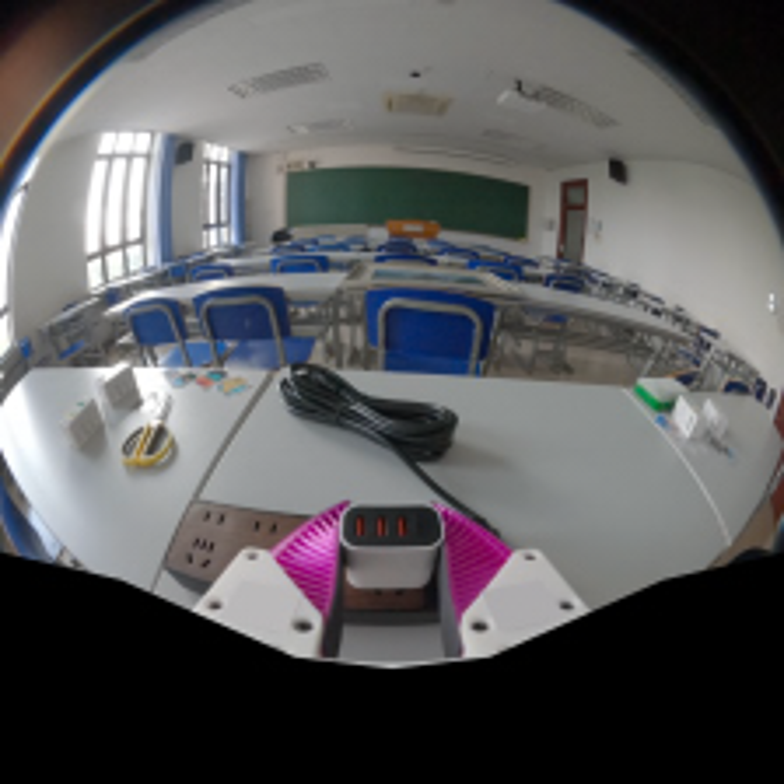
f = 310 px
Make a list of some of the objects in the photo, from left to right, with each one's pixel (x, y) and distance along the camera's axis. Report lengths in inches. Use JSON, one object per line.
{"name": "blue chair", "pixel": [155, 320], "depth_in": 37.2}
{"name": "brown power strip", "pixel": [208, 537], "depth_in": 6.5}
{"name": "blue chair", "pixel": [218, 271], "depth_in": 64.7}
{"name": "blue chair", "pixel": [257, 316], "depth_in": 38.2}
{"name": "blue chair", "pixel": [285, 264], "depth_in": 70.9}
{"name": "green chalkboard", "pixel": [316, 197], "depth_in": 216.3}
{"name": "wooden podium", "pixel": [397, 229], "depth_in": 194.1}
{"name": "blue chair", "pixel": [411, 330], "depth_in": 35.9}
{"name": "coiled black cable", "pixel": [418, 432], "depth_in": 11.1}
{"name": "blue chair", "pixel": [502, 271], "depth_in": 69.8}
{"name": "brown door", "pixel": [572, 194], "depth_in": 181.3}

